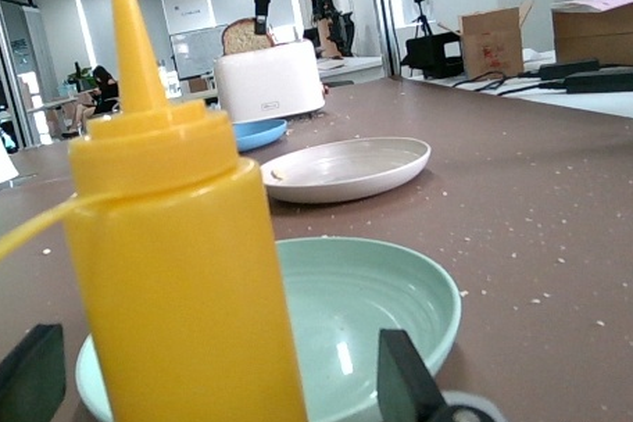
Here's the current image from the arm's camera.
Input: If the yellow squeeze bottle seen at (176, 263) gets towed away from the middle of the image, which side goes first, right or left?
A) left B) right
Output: A)
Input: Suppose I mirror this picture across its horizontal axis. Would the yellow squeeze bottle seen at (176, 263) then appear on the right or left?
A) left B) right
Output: A)
